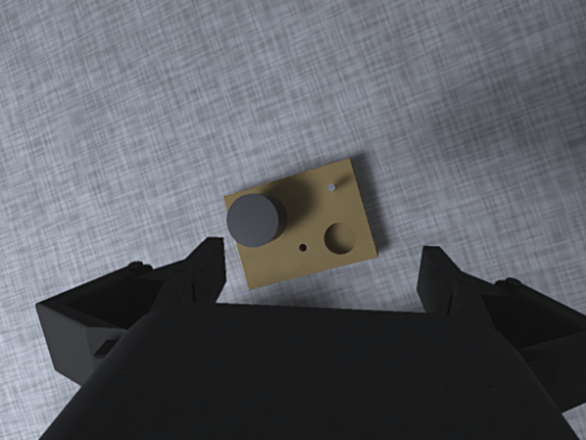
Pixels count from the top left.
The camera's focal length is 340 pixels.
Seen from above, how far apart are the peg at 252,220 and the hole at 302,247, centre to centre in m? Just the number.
0.034

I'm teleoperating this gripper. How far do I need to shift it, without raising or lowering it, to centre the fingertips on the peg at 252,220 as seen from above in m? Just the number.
0.054

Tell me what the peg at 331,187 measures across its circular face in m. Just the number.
0.005

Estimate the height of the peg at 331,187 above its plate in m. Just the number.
0.012

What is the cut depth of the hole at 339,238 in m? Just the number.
0.008

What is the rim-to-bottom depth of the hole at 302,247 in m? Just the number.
0.006

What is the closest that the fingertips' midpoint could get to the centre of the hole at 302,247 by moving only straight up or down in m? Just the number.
0.026

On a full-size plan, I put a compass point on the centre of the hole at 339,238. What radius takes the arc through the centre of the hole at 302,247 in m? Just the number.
0.026

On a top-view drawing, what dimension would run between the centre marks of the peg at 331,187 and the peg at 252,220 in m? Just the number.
0.053

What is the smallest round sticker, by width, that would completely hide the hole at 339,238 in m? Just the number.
0.022

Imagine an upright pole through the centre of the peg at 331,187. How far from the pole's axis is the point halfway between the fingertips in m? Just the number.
0.034

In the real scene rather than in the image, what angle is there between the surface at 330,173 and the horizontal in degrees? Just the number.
0

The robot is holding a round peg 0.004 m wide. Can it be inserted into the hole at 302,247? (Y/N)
Y

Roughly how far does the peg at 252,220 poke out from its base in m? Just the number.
0.024

